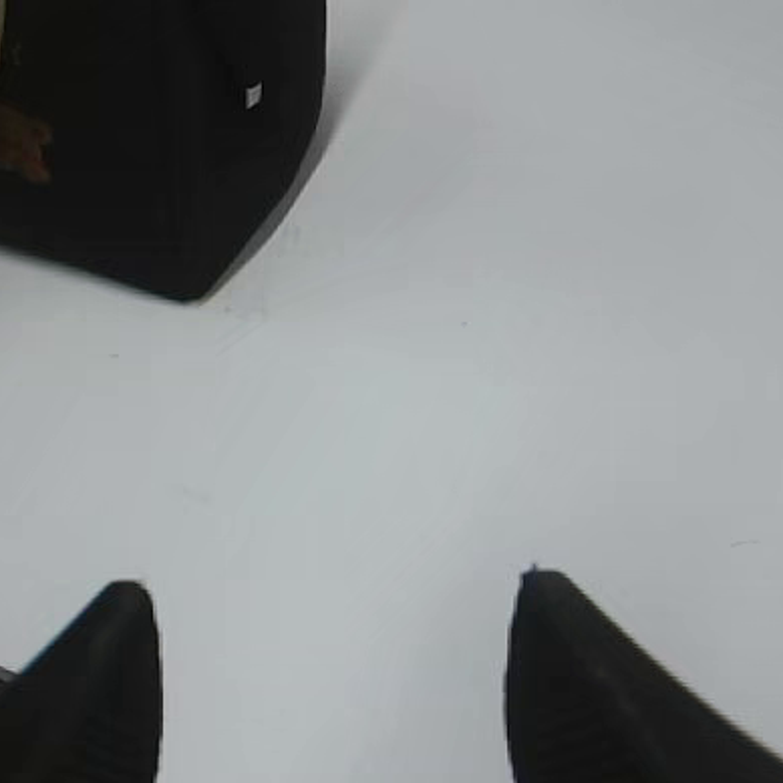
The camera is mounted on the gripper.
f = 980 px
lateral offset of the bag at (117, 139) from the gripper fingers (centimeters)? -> 8.0 centimeters to the left, approximately.
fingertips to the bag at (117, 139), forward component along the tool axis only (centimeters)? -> About 30.3 centimeters, forward only.
